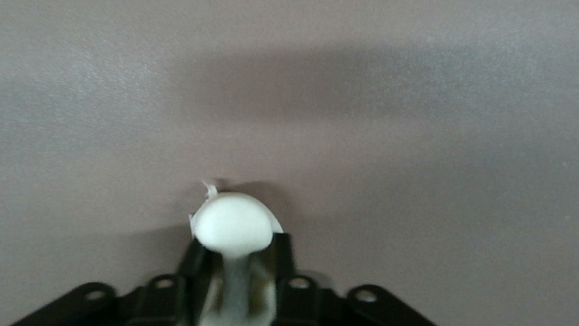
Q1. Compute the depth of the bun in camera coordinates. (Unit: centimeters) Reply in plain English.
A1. Looks like 14.6 cm.

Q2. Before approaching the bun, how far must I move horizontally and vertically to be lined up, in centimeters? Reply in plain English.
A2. Slide 0.2 cm to the left and 2.5 cm up.

